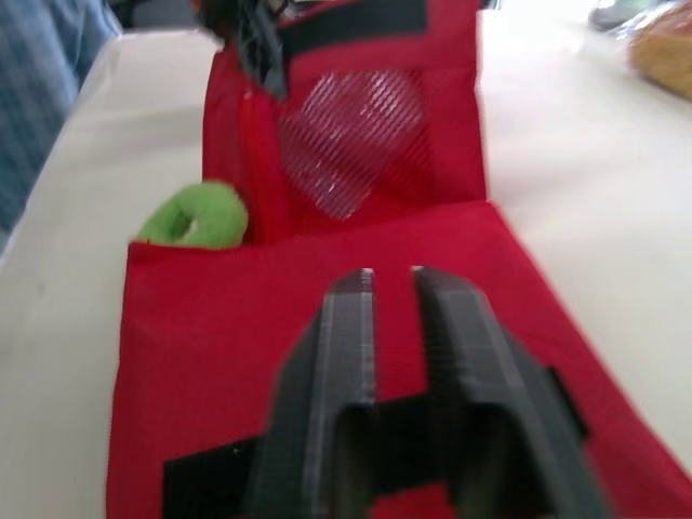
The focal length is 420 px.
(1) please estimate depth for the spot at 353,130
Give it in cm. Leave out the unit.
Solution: 26.5
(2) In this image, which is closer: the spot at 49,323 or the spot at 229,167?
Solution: spot at 49,323
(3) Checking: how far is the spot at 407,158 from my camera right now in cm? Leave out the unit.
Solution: 26.5
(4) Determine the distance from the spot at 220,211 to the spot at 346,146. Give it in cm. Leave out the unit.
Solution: 8.8
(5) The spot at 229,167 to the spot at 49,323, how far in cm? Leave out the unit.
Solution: 13.6
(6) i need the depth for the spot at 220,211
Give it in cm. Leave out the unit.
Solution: 24.3
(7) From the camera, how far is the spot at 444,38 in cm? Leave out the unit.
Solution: 25.5
